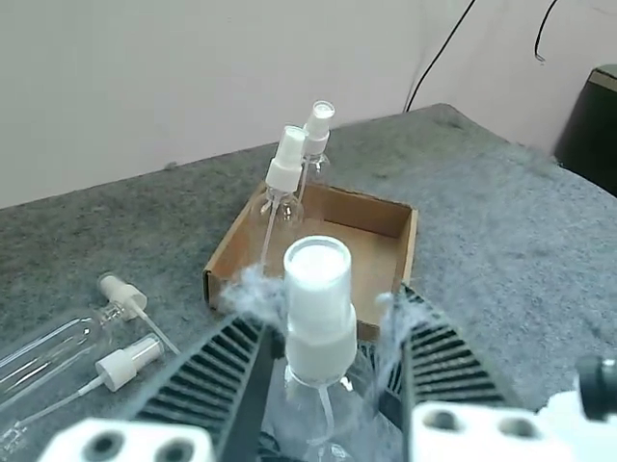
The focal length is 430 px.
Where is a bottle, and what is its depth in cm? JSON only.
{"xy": [277, 212], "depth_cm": 31.8}
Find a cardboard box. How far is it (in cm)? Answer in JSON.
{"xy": [376, 226], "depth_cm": 44.7}
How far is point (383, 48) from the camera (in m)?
0.60
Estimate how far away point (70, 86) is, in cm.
40.0
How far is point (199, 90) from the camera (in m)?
0.48
